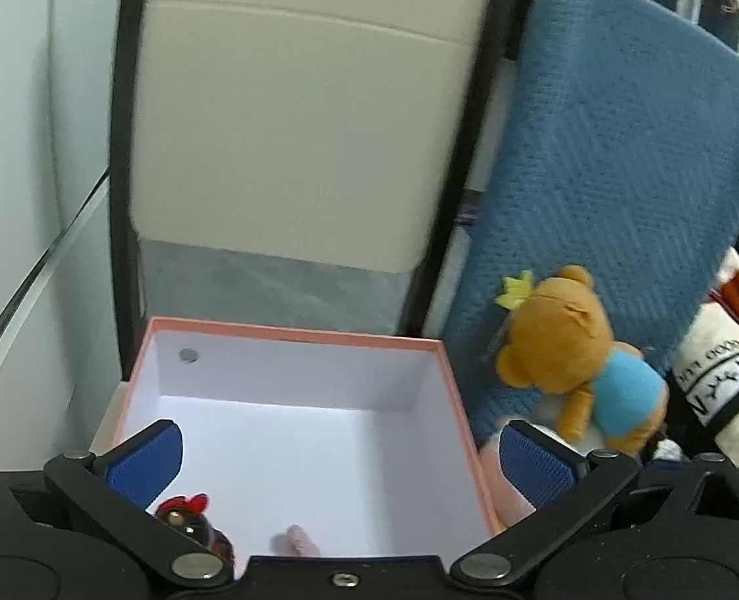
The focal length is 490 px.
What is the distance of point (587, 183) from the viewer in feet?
1.594

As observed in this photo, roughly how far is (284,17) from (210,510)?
477mm

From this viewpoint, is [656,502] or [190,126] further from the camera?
[190,126]

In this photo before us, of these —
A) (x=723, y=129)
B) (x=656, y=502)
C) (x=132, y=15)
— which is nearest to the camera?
(x=656, y=502)

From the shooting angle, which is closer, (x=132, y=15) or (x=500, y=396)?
(x=132, y=15)

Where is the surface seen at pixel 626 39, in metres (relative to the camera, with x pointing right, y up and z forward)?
(0.265, 0.270, 0.404)

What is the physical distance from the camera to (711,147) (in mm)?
472

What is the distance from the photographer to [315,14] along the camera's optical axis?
377mm

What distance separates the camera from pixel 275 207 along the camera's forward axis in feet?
1.553

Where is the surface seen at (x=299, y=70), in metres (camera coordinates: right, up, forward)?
(-0.061, 0.205, 0.402)

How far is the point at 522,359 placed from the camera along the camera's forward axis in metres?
0.498

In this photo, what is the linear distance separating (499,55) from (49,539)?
476 millimetres

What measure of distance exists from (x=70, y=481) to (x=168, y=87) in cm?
40.3

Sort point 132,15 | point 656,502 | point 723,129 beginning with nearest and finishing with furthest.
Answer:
point 656,502 < point 132,15 < point 723,129

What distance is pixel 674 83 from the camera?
43.1cm

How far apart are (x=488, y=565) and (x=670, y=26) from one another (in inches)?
22.42

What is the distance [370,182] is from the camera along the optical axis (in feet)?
1.551

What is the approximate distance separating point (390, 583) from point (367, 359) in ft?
1.598

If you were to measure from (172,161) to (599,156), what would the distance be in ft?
1.426

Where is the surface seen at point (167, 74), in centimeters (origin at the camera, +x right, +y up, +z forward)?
(-17.7, 20.4, 38.0)

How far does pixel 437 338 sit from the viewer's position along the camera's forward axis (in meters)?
0.590

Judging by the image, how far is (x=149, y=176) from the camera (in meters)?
0.429

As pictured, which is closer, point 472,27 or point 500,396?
point 472,27
